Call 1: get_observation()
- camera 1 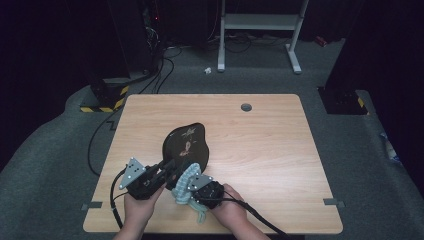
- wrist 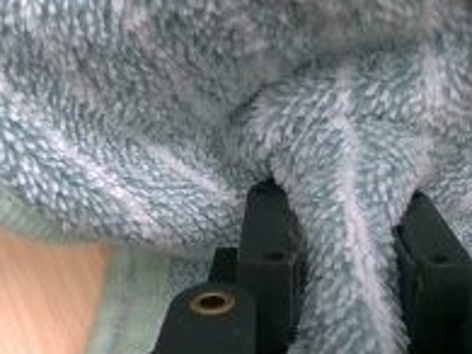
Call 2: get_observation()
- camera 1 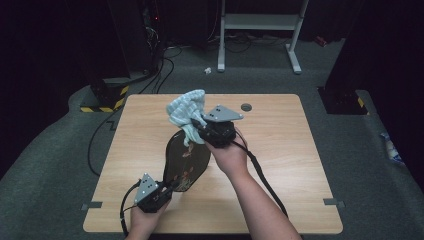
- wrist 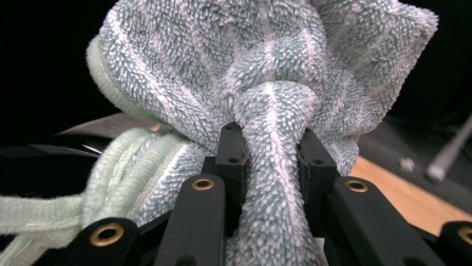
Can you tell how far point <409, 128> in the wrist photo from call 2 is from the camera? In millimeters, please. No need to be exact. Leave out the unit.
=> 1557
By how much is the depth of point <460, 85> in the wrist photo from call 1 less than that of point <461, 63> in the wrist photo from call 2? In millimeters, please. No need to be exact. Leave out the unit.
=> 1023
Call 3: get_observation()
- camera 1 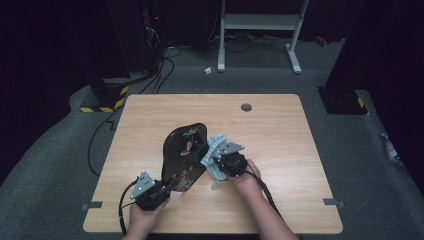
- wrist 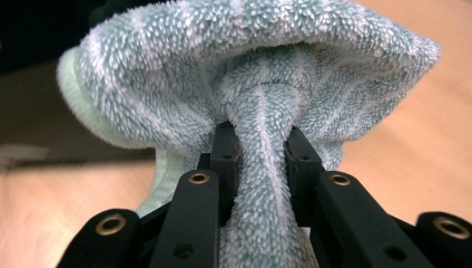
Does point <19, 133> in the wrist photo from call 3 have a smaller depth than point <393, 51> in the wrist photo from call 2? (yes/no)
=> no
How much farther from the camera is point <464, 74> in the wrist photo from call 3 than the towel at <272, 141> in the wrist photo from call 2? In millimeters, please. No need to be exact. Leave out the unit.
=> 126
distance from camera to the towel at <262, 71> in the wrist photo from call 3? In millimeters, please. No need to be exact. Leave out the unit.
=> 99
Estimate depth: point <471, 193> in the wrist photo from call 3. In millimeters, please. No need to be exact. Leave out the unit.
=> 151
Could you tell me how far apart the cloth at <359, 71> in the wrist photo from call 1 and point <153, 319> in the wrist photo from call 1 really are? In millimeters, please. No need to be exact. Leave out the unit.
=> 63
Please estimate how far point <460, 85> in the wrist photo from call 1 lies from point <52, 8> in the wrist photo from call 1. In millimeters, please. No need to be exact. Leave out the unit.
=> 69
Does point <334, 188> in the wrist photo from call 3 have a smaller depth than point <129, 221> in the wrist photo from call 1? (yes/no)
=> yes
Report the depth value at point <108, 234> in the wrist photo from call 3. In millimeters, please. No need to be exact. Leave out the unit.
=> 55
